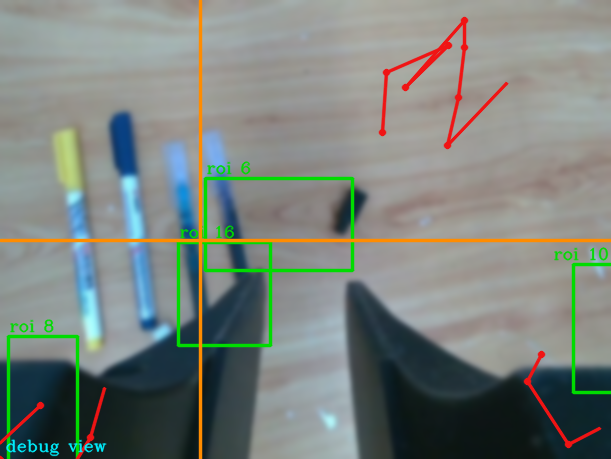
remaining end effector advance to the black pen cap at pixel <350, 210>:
13.3 centimeters
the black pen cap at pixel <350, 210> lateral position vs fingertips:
Right by 3.0 centimeters
